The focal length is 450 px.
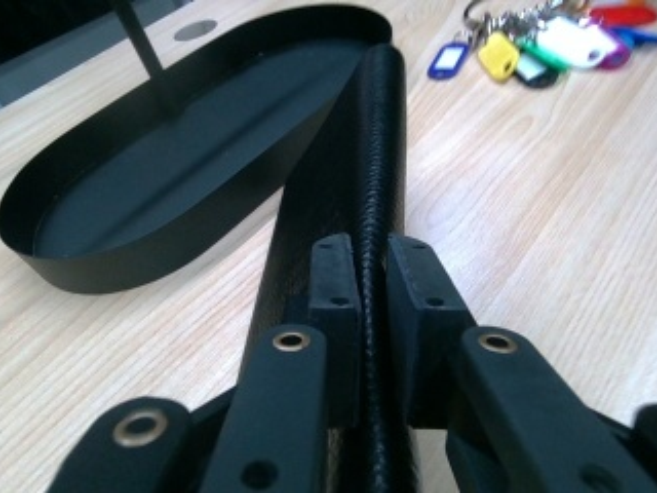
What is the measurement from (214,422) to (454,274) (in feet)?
0.511

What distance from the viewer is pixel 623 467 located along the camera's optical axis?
4.8cm

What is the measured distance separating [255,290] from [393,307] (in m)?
0.137

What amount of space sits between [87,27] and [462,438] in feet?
5.678

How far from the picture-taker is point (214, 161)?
30.2 cm

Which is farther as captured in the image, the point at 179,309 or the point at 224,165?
the point at 224,165

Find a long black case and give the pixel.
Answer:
[356,175]

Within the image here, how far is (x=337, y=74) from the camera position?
1.134 feet

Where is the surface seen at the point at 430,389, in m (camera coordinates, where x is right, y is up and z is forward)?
(0.018, -0.025, 0.078)

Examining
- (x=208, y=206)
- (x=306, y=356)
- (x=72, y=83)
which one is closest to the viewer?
(x=306, y=356)

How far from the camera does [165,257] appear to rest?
0.230 metres

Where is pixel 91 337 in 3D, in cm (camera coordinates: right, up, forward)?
(-11.8, -4.6, 21.9)

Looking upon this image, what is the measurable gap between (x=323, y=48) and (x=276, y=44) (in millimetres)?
45

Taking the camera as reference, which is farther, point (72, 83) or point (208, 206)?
point (72, 83)

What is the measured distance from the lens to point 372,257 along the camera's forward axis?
0.374ft

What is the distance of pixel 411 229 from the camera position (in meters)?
0.226

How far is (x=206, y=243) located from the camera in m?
0.242

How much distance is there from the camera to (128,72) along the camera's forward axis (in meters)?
0.442
